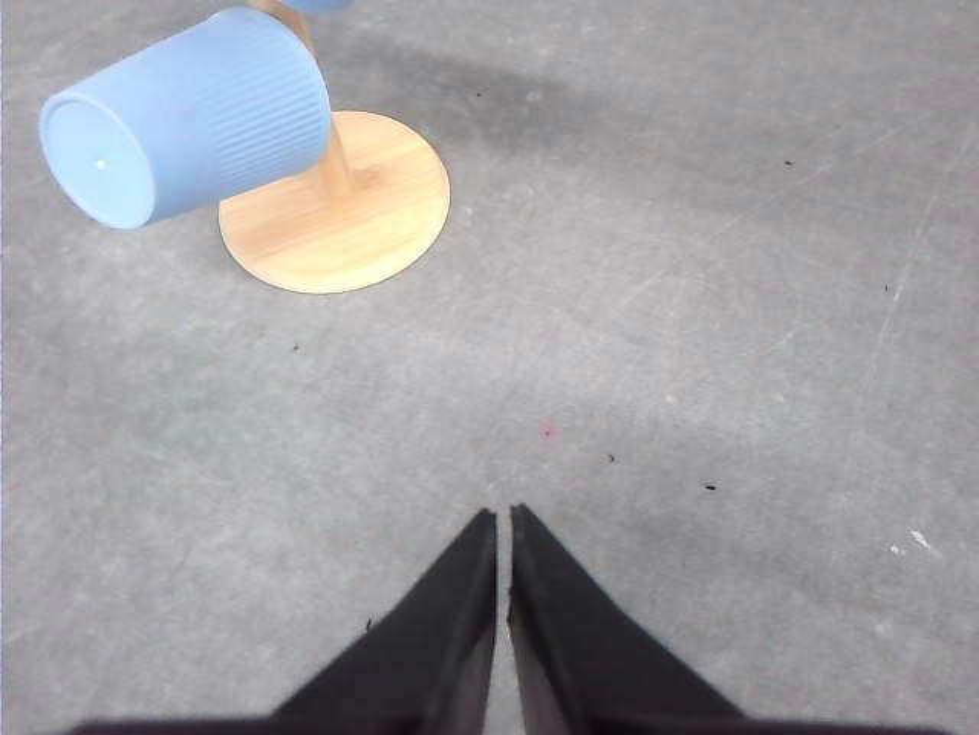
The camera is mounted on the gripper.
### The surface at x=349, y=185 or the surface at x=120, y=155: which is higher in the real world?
surface at x=120, y=155

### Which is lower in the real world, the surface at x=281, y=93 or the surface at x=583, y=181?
surface at x=583, y=181

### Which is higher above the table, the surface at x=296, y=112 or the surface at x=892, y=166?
surface at x=296, y=112

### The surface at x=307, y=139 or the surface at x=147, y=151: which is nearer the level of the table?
surface at x=307, y=139

